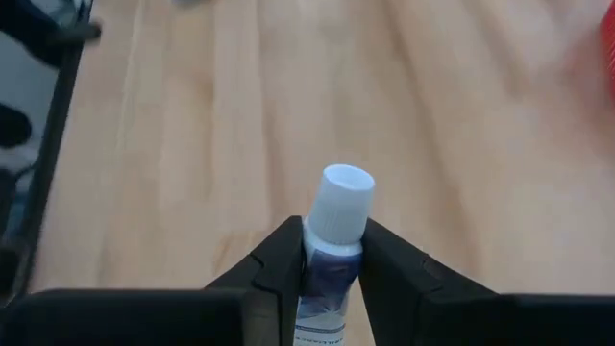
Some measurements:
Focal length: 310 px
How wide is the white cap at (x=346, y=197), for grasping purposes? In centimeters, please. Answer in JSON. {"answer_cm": 1.6}
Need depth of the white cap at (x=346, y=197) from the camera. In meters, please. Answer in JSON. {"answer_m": 0.084}
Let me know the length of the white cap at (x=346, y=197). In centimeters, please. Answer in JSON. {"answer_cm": 2.4}
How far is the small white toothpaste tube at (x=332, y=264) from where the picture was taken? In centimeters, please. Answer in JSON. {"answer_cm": 8.6}
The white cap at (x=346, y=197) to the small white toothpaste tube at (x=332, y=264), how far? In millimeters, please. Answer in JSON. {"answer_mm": 19}
